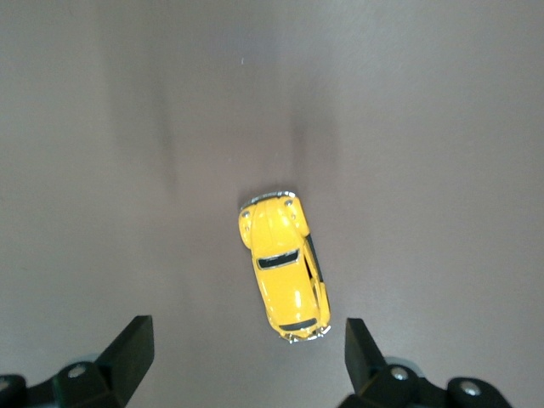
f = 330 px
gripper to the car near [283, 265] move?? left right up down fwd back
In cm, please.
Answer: 1.7 cm right, 1.5 cm up and 5.1 cm forward to get there.
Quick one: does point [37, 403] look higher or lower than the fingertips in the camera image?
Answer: In the camera image, point [37, 403] appears lower than the fingertips.
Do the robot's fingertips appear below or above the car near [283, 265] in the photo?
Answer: In the photo, the robot's fingertips are below the car near [283, 265].
